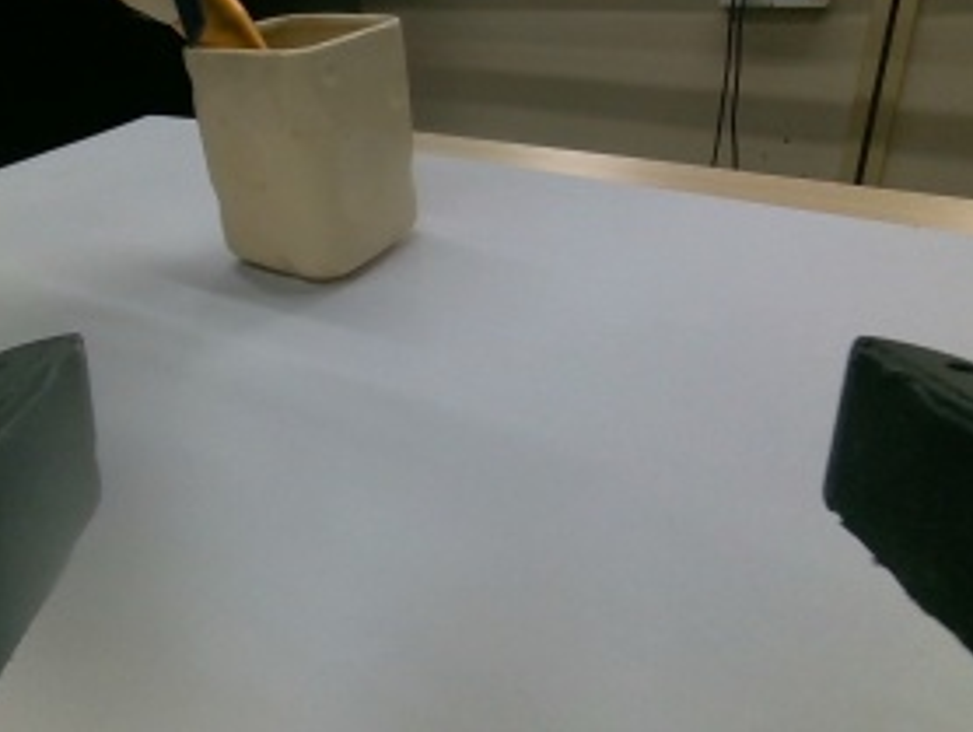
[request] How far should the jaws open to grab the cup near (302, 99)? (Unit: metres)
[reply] 0.097
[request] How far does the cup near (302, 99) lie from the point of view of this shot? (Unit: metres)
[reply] 0.312
